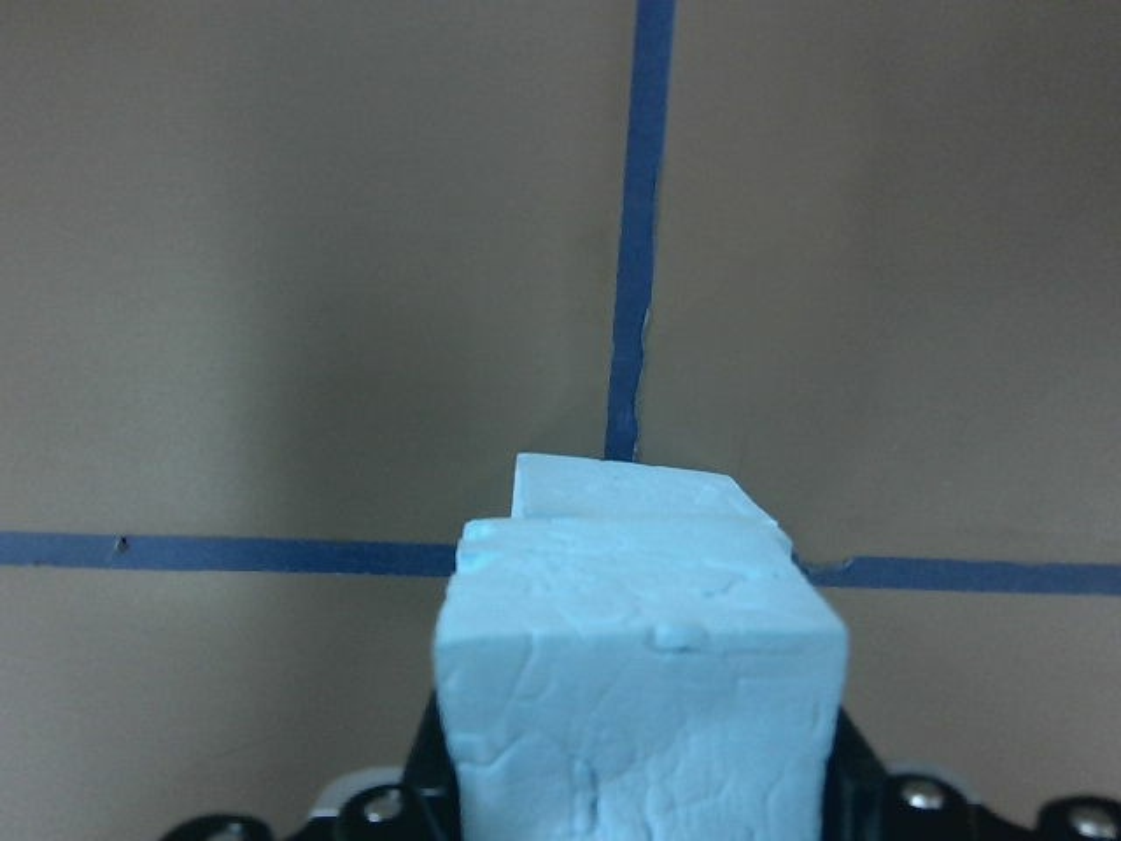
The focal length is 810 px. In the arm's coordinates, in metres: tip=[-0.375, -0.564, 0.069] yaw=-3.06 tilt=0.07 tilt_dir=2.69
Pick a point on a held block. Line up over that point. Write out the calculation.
Held block: pixel (640, 685)
Spot straight below the gripper: (628, 715)
Error right in the picture: about -0.002 m
Error up in the picture: about 0.022 m
Picture right, in the arm's axes = (cos(yaw), sin(yaw)) = (cos(-3.06), sin(-3.06)) = (-0.997, -0.082)
Picture up, in the arm's axes = (-sin(yaw), cos(yaw)) = (0.082, -0.997)
Move = error right * picture right + error up * picture up = -0.002 * (-0.997, -0.082) + 0.022 * (0.082, -0.997) = (0.004, -0.022) m
New position = tip + move = (-0.375, -0.564) + (0.004, -0.022) = (-0.371, -0.586) m
Distance to move = sqrt(0.004^2 + (-0.022)^2) = 0.022 m
Lined up to begin with (within 0.02 m)? 0.022 >= 0.02, so no
